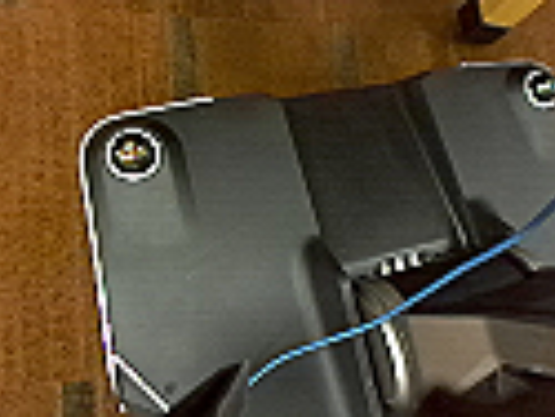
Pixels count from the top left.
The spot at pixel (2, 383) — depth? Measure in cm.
approx. 63.9 centimetres
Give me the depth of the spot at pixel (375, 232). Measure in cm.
approx. 47.4 centimetres
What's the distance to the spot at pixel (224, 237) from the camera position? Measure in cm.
approx. 43.6 centimetres
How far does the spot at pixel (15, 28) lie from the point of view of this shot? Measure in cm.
approx. 73.0 centimetres
